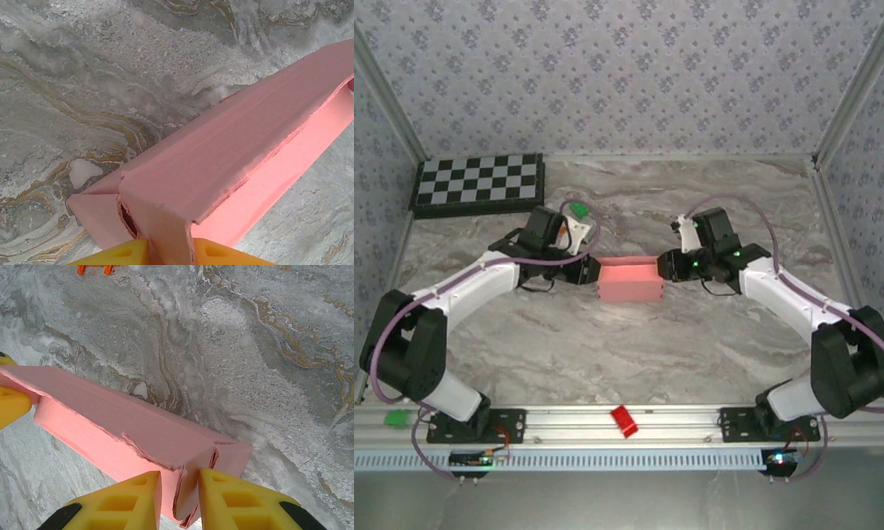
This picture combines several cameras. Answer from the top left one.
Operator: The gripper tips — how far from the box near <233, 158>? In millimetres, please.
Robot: Around 38 mm
